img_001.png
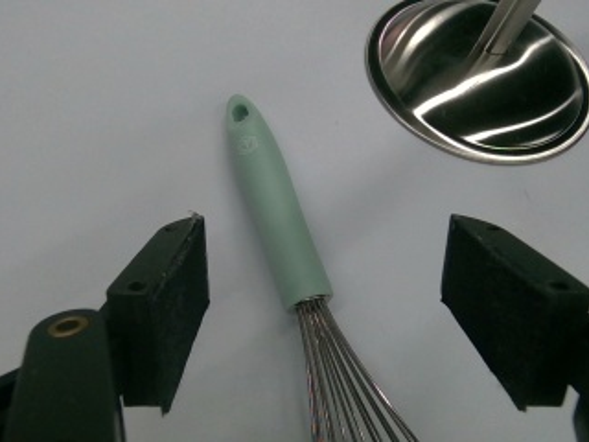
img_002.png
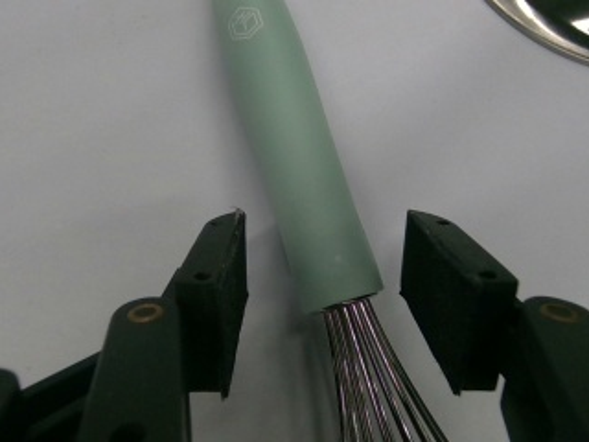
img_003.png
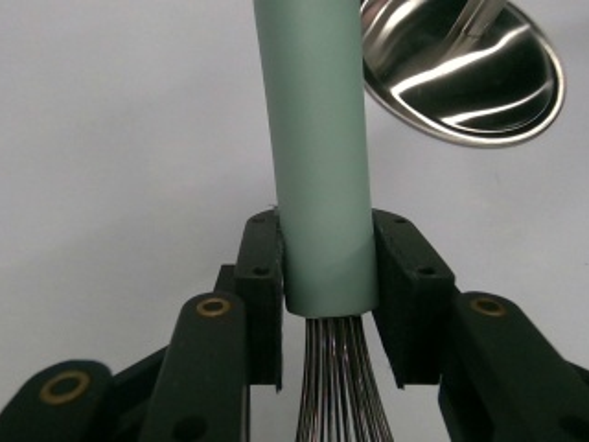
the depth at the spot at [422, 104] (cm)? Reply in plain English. Its depth is about 23.4 centimeters.
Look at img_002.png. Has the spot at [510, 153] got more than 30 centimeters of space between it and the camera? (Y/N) N
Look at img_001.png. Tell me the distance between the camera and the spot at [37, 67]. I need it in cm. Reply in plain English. Estimated at 23.9 centimeters.
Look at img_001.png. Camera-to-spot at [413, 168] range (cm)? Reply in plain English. Its depth is about 22.8 centimeters.
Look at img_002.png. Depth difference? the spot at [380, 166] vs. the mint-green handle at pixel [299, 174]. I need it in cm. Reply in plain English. The spot at [380, 166] is farther by 2.9 centimeters.
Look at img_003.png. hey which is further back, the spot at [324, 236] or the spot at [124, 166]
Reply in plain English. The farther one is the spot at [124, 166].
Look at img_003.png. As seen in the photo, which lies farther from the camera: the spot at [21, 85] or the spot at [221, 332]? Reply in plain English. It would be the spot at [21, 85].
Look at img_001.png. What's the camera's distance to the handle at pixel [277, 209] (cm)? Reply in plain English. 18.3 centimeters from the camera.
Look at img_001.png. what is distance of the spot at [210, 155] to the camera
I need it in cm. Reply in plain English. 22.0 centimeters from the camera.
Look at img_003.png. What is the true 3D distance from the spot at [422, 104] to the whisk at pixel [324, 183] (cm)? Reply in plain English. ~17.7 centimeters
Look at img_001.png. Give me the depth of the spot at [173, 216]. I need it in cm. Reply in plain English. Roughly 20.3 centimeters from the viewpoint.
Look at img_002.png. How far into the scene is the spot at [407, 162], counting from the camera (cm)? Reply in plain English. I'd estimate 13.8 centimeters.
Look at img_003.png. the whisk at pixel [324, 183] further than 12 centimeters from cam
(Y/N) N
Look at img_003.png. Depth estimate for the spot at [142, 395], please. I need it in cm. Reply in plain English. It's about 6.5 centimeters away.
